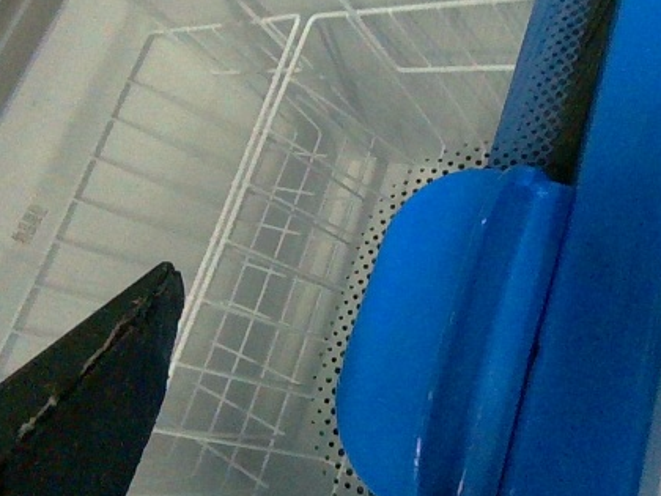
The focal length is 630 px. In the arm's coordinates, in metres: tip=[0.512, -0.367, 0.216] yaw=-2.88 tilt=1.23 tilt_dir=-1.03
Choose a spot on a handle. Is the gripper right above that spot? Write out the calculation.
Handle: at (449, 353)
Going straight down, the gripper lands at: (520, 343)
Offset right in the picture ≈ -0.012 m
Offset up in the picture ≈ -0.002 m
Picture right, in the arm's axes = (cos(yaw), sin(yaw)) = (cos(-2.88), sin(-2.88)) = (-0.966, -0.259)
Picture up, in the arm's axes = (-sin(yaw), cos(yaw)) = (0.259, -0.966)
Move = offset right × picture right + offset up × picture up = -0.012 × (-0.966, -0.259) + (-0.002) × (0.259, -0.966) = (0.011, 0.005) m
Target = tip + move = (0.512, -0.367) + (0.011, 0.005) = (0.523, -0.362) m
Distance to move = √(0.011² + 0.005²) = 0.012 m
Lined up (within 0.02 m)? 0.012 < 0.02, so yes
